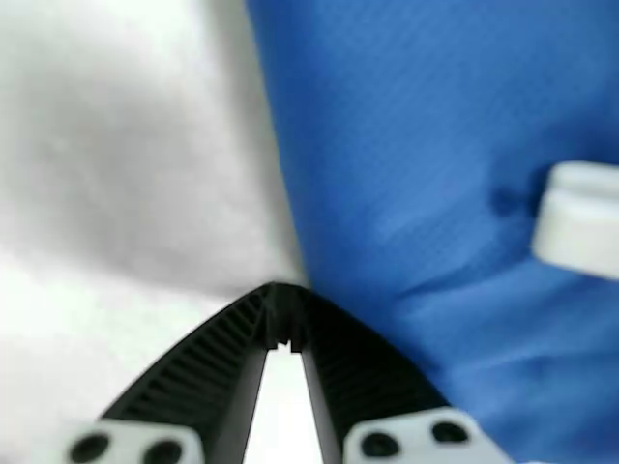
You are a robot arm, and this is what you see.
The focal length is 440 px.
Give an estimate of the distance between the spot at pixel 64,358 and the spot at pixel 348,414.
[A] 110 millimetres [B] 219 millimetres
A
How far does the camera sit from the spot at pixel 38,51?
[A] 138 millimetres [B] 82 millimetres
B
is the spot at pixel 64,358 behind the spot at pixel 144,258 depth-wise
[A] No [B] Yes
B
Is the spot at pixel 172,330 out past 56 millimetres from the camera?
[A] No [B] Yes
B
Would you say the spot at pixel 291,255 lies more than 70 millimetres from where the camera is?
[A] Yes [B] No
A
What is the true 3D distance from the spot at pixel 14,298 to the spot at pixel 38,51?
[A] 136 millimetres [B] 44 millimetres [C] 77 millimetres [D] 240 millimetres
C
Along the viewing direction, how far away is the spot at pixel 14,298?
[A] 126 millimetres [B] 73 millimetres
A
